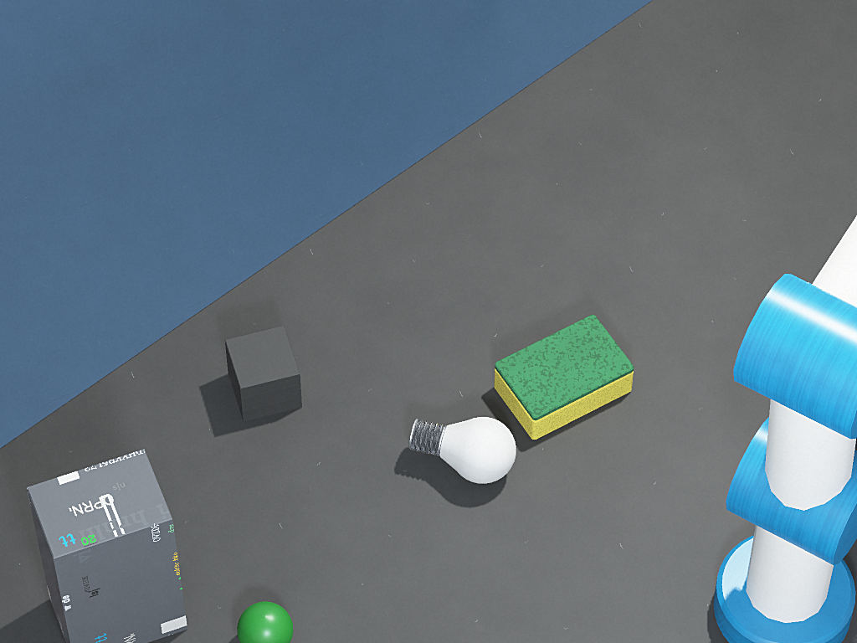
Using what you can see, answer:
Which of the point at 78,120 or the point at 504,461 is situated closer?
the point at 504,461

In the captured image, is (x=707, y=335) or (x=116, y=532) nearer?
(x=116, y=532)

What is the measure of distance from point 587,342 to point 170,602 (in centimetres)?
40.8

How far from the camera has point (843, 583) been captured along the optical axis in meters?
2.280

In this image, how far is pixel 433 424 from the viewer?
93.07 inches

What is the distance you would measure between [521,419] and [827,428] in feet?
1.410

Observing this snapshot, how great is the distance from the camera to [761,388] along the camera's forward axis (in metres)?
1.980

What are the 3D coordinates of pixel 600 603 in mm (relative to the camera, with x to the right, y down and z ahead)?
(133, 218, 2310)

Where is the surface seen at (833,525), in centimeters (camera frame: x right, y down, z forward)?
(28.7, 14.4, 211.4)

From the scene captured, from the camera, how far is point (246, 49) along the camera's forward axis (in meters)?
3.628

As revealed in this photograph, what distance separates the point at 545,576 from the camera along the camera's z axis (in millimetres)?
2323

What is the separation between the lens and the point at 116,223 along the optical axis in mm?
3477

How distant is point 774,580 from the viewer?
2.217 metres

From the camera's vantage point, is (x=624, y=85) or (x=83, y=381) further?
(x=83, y=381)

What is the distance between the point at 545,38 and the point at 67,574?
1615 millimetres

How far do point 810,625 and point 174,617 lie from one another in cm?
48.3

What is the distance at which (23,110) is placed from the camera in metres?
3.573
